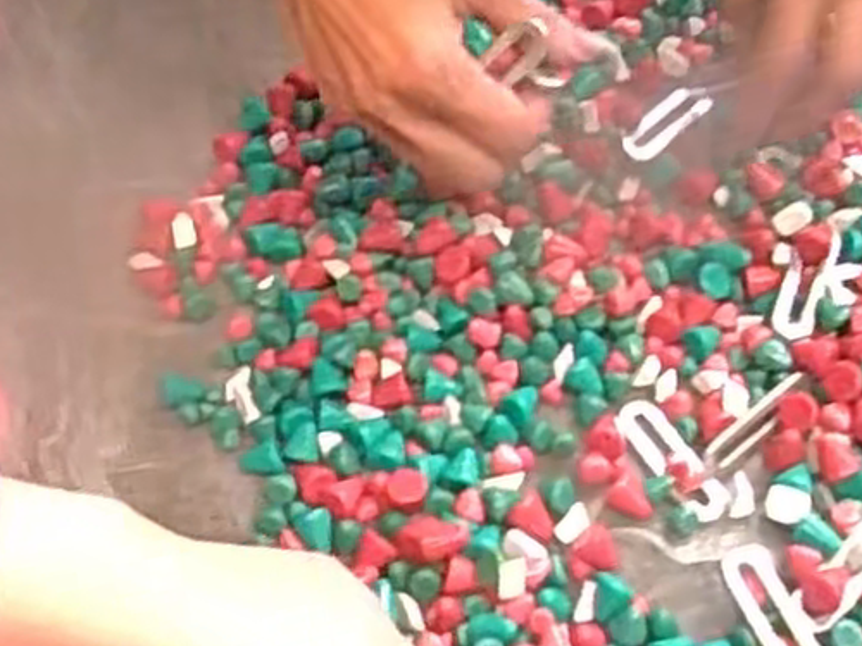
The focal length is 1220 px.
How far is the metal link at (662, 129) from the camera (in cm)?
52.4
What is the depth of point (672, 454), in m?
0.445
